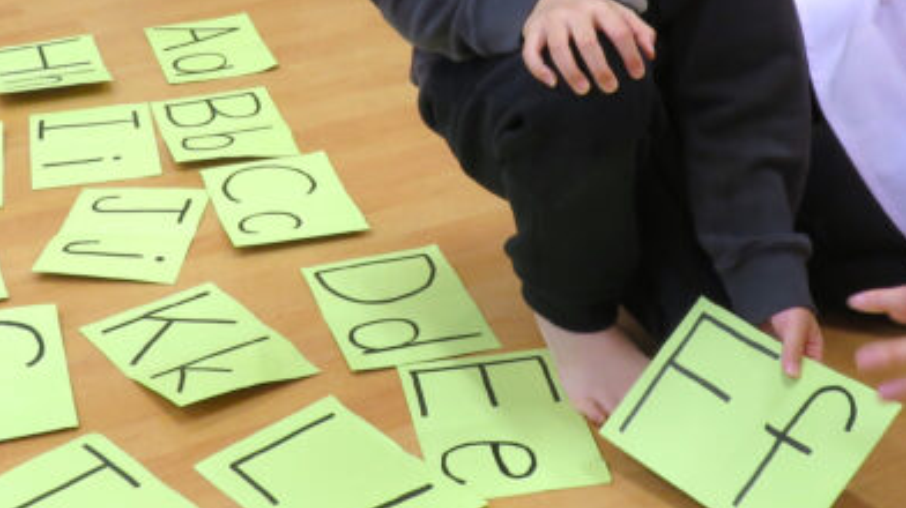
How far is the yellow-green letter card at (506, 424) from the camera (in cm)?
108.4
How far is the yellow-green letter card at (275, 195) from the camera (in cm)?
137.8
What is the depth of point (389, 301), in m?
1.222
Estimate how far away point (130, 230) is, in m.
1.327
